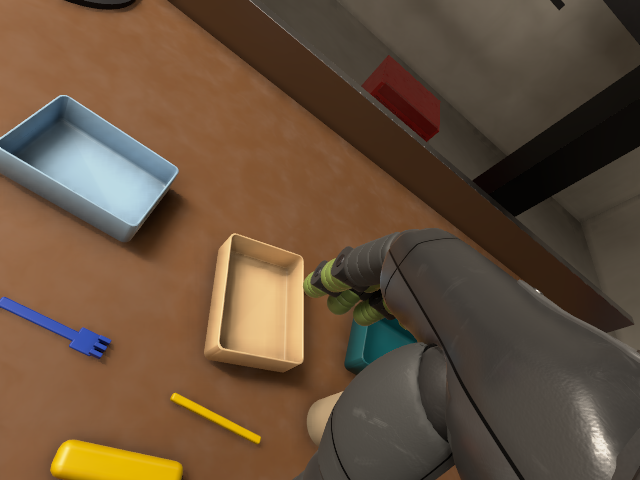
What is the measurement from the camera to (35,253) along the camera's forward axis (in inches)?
19.16

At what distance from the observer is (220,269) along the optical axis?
1.952ft

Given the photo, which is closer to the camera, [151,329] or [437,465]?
[437,465]

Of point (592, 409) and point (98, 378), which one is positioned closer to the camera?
point (592, 409)

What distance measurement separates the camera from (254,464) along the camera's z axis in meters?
0.517

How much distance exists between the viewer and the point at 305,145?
0.906m

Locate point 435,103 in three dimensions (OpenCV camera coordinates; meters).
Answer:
(0.882, -1.042, 3.107)

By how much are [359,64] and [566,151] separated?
207.7 cm

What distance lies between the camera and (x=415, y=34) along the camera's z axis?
12.900 ft

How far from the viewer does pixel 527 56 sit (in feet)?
12.643

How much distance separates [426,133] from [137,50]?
2.465 metres

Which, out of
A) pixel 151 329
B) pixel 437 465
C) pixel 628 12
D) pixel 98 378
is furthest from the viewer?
pixel 628 12

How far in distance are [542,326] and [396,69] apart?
125.97 inches

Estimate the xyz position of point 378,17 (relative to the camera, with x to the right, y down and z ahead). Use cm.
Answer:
(56.0, -213.1, 389.8)

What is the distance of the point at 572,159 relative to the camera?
194.2 centimetres

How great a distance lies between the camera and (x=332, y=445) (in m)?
0.104

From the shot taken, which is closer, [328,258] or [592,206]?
[328,258]

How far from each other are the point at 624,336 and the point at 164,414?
15.243 ft

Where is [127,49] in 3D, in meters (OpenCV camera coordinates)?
(-0.346, -0.342, 0.731)

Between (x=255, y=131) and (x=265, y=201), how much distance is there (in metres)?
0.172

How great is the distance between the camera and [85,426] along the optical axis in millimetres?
435

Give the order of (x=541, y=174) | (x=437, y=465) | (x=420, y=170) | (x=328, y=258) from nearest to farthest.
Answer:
(x=437, y=465), (x=328, y=258), (x=420, y=170), (x=541, y=174)

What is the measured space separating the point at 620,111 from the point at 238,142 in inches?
69.71
